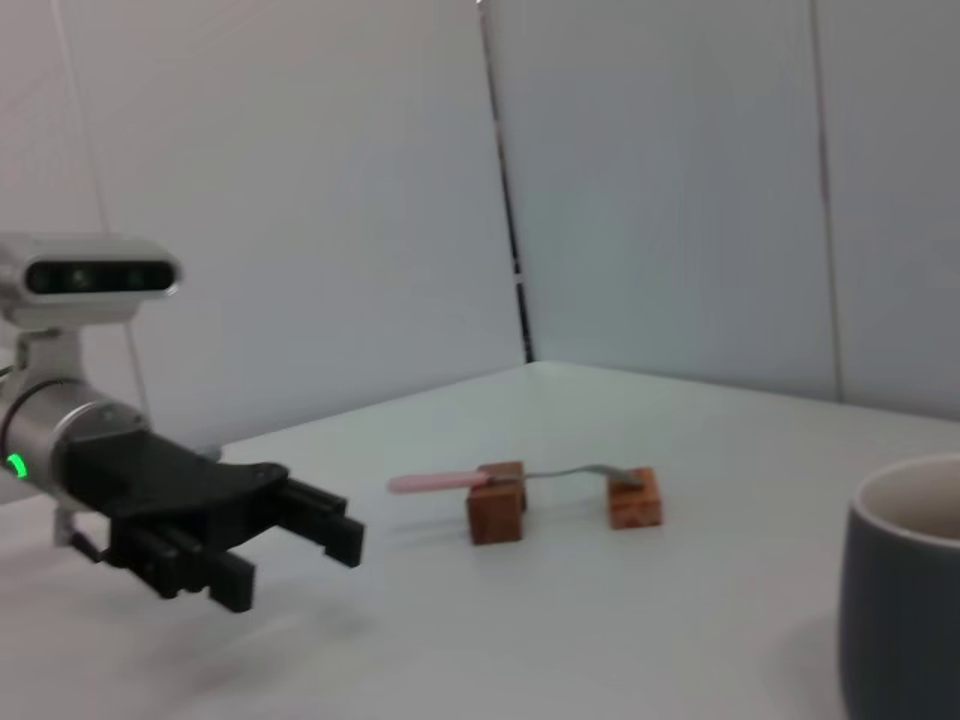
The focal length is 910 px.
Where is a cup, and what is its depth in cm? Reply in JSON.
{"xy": [902, 561], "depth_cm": 27.8}
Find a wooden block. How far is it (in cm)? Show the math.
Position in the image: (635, 506)
Edge pixels: (608, 501), (659, 496)
Size in pixels = sqrt((659 - 608)^2 + (501 - 496)^2) = 51 px
Actual size ≈ 2.9 cm
Distance from the camera = focal length * actual size / size in pixels = 910 * 2.9 / 51 = 51.7 cm
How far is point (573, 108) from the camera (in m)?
0.879
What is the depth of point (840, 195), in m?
0.671
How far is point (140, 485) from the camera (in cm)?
41.0
